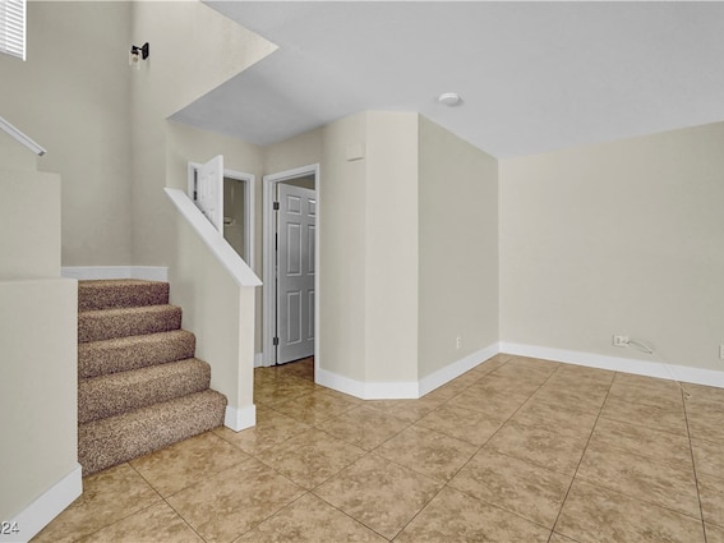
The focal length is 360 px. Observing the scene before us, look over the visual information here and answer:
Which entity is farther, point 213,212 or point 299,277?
point 299,277

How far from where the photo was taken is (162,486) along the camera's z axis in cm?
184

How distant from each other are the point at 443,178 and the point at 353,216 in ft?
3.39

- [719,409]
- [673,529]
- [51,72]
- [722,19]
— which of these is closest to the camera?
[673,529]

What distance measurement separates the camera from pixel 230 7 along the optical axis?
1819mm

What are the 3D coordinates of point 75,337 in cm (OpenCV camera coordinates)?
(-141, 33, 175)

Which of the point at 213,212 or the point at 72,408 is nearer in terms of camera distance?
the point at 72,408

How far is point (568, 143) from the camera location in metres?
3.96

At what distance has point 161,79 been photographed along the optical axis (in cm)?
346

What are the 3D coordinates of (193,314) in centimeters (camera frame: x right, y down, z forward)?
(-138, 36, 292)

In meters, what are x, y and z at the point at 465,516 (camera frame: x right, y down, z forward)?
(0.47, 1.13, 1.67)

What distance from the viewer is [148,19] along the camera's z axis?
382 centimetres

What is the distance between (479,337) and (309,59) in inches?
131

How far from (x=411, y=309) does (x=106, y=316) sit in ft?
7.87

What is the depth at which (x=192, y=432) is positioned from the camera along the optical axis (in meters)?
2.37

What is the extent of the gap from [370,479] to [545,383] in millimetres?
2354

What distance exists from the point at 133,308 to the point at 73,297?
1346mm

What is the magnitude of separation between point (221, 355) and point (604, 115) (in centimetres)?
375

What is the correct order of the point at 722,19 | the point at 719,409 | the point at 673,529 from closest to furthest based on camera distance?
the point at 673,529, the point at 722,19, the point at 719,409

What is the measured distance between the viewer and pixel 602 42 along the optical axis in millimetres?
2113

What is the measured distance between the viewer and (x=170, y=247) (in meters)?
3.32

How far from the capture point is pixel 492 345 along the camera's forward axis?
14.8ft

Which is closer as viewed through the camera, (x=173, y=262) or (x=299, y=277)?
(x=173, y=262)
